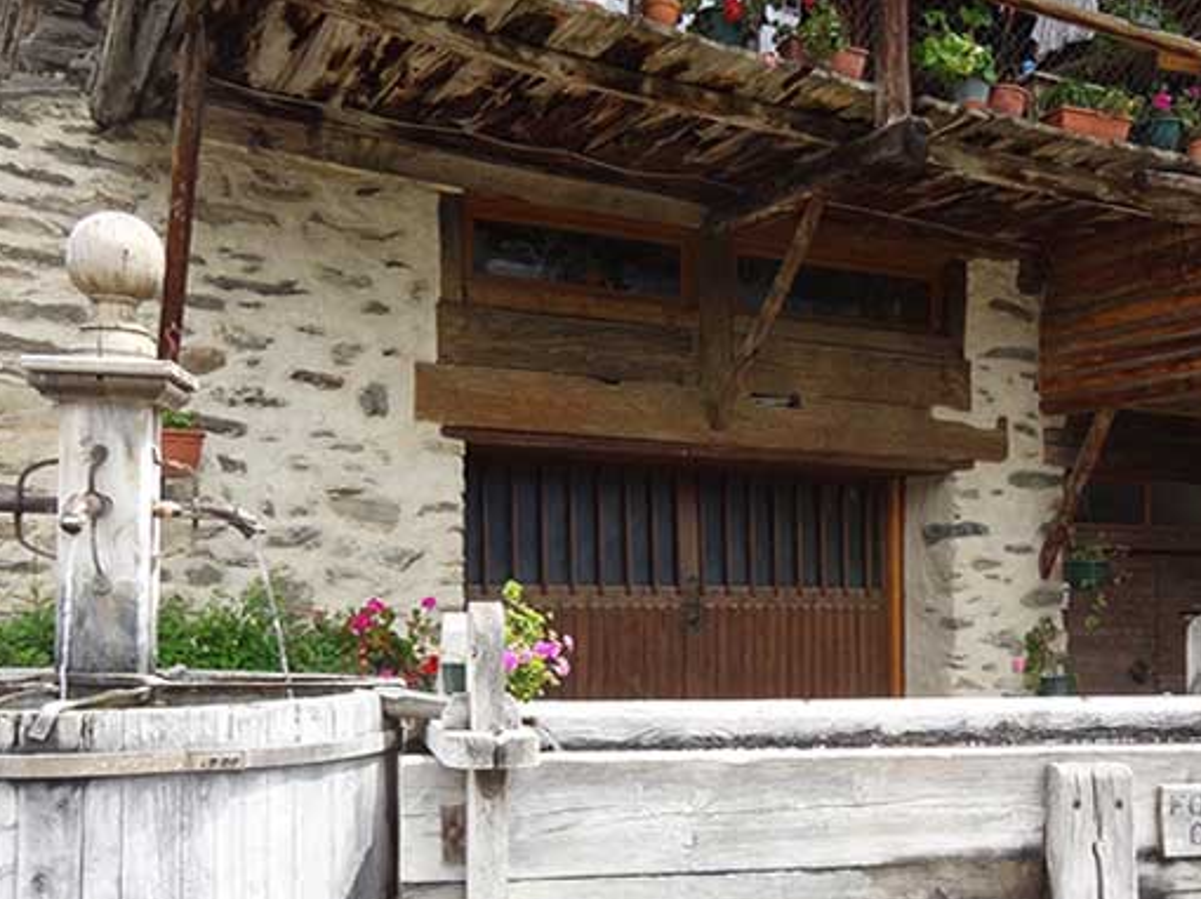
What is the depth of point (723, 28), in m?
6.203
